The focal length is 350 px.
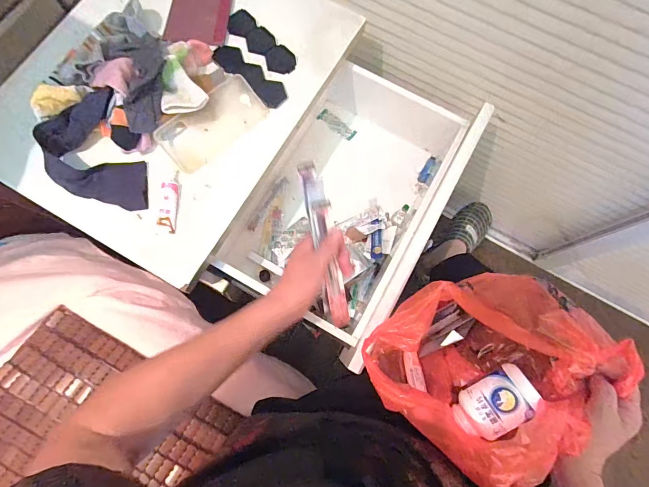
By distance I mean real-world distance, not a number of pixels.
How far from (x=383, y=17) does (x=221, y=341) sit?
26.68 inches

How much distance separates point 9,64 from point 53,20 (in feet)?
0.35

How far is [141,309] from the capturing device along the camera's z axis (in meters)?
0.59

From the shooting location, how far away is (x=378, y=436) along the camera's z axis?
14.89 inches

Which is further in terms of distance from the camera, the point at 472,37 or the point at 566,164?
the point at 566,164

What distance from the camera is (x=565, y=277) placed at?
111.5 cm

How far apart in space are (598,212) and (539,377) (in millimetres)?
622

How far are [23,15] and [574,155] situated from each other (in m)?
1.04

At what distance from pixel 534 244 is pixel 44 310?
3.963ft

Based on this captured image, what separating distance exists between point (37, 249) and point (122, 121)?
312 mm

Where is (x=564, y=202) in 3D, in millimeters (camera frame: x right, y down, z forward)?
(600, -103, 877)

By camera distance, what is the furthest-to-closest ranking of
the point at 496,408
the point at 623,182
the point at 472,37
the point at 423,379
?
the point at 623,182 → the point at 472,37 → the point at 423,379 → the point at 496,408

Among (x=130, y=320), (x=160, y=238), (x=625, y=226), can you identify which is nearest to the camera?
(x=160, y=238)

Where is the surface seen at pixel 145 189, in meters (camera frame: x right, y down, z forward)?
(-0.273, -0.083, 0.534)

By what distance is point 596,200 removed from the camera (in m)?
0.81

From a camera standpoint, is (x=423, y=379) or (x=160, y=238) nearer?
(x=423, y=379)

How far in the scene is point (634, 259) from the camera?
0.90m

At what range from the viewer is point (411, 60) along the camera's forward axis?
73.7 centimetres

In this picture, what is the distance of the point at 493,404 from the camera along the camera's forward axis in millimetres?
377

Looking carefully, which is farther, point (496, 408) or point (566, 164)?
point (566, 164)

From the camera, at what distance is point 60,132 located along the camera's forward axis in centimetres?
51.3

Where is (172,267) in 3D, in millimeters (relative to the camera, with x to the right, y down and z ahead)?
(-218, 34, 502)

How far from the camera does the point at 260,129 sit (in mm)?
563
